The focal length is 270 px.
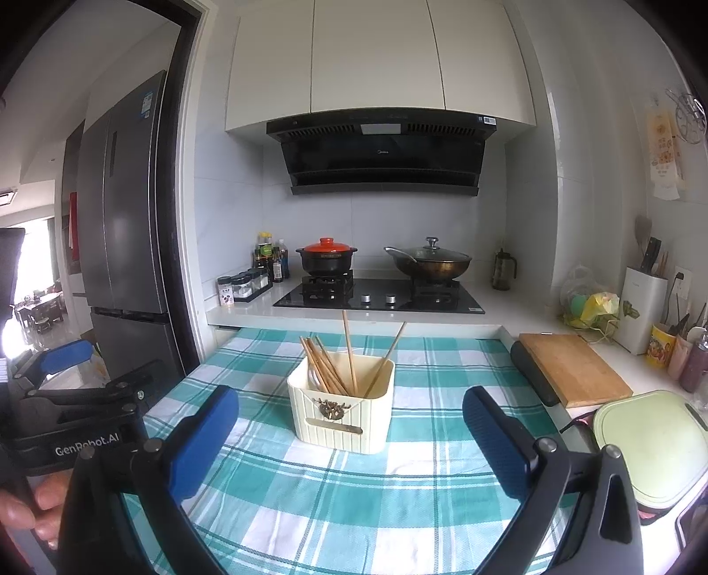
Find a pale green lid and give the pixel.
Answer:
(651, 447)

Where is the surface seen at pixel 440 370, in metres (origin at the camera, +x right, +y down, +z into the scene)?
(0.230, 0.163, 0.650)

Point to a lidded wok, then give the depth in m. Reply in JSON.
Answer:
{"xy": [427, 261], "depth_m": 0.912}

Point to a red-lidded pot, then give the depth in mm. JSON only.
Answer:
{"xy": [326, 257], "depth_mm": 1035}

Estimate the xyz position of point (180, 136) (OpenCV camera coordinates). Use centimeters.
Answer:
(-57.5, -57.7, 65.6)

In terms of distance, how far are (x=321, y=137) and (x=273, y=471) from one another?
1171 mm

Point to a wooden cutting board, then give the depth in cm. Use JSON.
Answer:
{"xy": [573, 367], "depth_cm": 45.0}

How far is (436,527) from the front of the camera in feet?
0.864

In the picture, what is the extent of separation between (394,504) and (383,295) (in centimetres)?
81.8

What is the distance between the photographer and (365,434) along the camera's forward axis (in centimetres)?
39.4

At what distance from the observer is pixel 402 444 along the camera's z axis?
0.428 meters

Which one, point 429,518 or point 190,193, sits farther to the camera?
point 190,193

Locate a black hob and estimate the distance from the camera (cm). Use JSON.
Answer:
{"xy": [381, 299], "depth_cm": 100.8}

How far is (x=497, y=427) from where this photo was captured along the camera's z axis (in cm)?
8.6

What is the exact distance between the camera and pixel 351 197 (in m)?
1.267

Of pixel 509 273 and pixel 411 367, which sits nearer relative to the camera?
pixel 411 367

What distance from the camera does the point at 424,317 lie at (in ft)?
2.752

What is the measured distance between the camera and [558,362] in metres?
0.482

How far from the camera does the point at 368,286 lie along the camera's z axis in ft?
3.859

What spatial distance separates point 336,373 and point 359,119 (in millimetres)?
869

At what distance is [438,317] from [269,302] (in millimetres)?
615

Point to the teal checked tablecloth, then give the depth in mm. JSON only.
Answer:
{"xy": [354, 500], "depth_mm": 321}

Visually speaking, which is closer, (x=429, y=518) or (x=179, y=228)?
(x=429, y=518)
